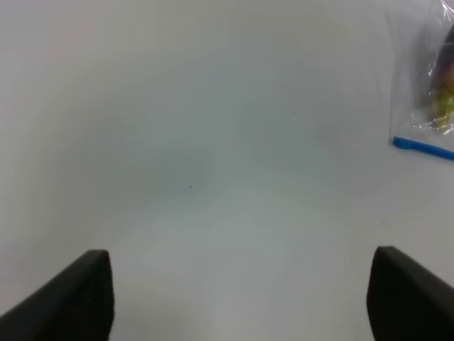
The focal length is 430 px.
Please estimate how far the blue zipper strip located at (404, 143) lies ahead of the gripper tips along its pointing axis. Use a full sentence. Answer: The approach-axis offset between the TCP and the blue zipper strip located at (404, 143) is 32.3 cm.
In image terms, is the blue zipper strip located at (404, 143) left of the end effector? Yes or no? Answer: No
